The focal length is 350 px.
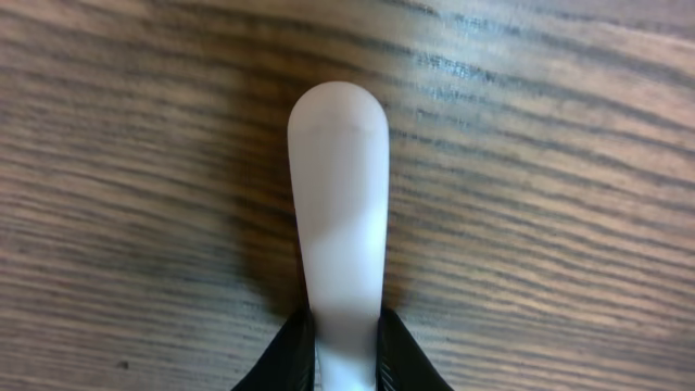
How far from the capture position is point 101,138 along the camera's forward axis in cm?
8.1

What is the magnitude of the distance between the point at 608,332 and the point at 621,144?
0.054m

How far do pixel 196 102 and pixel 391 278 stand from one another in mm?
64

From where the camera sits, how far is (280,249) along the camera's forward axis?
90 mm

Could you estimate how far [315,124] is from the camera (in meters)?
0.076

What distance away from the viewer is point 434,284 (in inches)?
3.69

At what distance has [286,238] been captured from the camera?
3.52 inches

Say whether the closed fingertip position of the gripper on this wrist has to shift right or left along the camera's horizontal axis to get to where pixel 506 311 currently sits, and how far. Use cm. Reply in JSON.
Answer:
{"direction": "right", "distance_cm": 4.4}

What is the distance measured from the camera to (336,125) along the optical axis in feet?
0.249

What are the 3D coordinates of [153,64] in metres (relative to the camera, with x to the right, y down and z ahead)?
(-0.043, -0.029, 0.077)

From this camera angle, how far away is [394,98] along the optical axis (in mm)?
80

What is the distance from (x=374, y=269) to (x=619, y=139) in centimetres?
6.6

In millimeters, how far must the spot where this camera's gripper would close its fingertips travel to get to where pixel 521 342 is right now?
51

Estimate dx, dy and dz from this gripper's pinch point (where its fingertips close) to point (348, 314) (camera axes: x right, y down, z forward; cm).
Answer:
(0.1, -0.4, -0.5)

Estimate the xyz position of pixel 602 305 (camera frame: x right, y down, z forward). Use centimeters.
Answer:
(7.0, 3.0, 9.6)

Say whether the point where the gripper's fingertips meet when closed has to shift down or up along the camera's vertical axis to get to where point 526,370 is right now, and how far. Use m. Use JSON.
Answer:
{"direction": "down", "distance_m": 0.017}

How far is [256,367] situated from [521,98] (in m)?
0.079

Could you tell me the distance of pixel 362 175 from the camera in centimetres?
8.0

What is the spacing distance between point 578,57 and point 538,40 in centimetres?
1.0

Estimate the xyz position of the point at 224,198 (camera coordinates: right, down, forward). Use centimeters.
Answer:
(-3.0, 0.0, 8.6)

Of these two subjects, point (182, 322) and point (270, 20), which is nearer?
point (270, 20)

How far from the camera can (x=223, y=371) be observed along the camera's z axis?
101 mm
